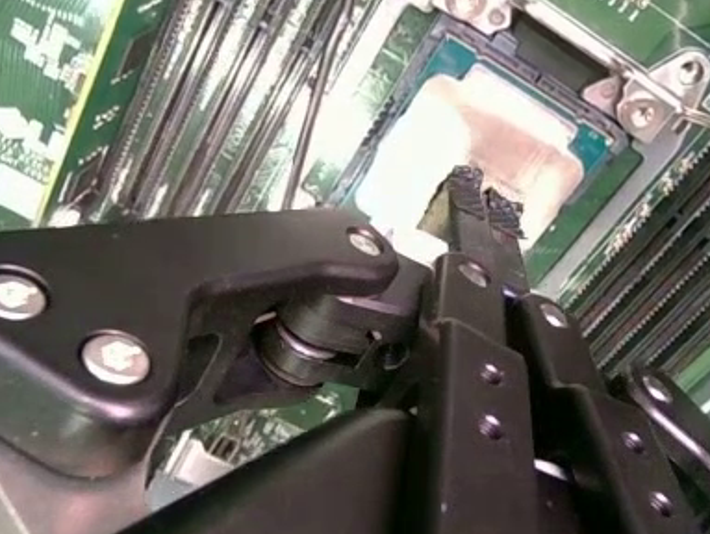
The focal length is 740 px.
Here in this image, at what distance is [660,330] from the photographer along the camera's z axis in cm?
19.1

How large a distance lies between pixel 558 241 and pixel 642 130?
0.03 m

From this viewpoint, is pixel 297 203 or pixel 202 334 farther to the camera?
pixel 297 203

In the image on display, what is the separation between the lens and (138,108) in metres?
0.18

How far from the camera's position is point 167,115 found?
17.7cm

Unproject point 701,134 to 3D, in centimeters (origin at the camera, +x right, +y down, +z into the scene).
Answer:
(8.0, -3.1, 16.5)

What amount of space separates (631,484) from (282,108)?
4.73 inches

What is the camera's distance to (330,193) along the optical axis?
18.3 centimetres

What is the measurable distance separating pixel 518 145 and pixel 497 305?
0.200 feet

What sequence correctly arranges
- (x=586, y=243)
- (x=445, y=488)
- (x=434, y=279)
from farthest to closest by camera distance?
(x=586, y=243)
(x=434, y=279)
(x=445, y=488)

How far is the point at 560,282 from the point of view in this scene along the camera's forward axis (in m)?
0.19

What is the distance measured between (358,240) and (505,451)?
4.7 centimetres

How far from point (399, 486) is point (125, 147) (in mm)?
132

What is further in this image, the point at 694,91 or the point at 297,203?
the point at 297,203

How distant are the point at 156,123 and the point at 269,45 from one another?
0.03m

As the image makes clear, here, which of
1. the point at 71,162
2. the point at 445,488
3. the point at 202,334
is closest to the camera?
the point at 445,488

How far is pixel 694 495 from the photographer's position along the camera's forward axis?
0.10m

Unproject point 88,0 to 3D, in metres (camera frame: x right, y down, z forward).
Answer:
(-0.059, -0.059, 0.169)

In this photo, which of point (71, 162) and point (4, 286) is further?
point (71, 162)

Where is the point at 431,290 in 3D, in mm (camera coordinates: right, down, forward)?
(12, 4, 114)

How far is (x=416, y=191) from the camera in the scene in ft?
0.57

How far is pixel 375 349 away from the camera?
0.11 m

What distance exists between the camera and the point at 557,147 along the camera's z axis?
6.44 inches
